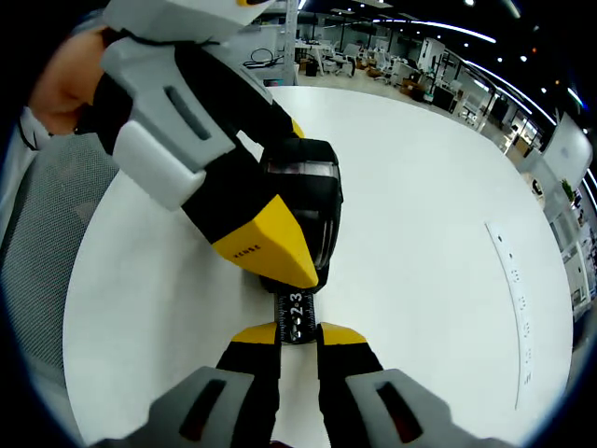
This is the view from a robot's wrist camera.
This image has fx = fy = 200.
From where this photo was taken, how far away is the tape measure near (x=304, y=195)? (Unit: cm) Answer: approximately 8.7cm
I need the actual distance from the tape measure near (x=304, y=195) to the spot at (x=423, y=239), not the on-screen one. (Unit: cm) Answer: approximately 14.7cm
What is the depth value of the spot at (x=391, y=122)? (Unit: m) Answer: approximately 0.319m
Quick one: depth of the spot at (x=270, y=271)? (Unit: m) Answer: approximately 0.076m
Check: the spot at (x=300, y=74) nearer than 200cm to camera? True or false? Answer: false
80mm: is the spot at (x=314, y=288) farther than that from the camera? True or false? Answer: true
